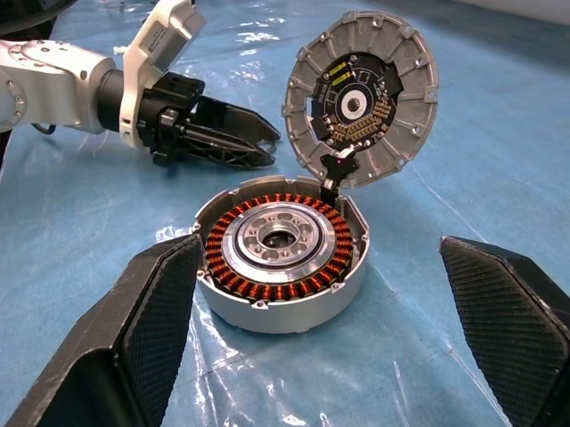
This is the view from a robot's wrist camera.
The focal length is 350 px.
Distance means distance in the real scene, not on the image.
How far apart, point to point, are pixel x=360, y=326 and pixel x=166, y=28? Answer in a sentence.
A string stretched from pixel x=360, y=326 to pixel x=166, y=28 would measure 22.2 cm.

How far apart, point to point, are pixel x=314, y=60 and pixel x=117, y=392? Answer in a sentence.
A string stretched from pixel x=314, y=60 to pixel x=117, y=392 would measure 19.3 cm.

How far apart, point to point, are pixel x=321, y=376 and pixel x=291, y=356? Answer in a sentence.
A string stretched from pixel x=321, y=376 to pixel x=291, y=356 would measure 1.7 cm.

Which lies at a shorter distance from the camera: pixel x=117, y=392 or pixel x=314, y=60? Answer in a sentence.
Between pixel x=117, y=392 and pixel x=314, y=60, the lens is nearest to pixel x=117, y=392.

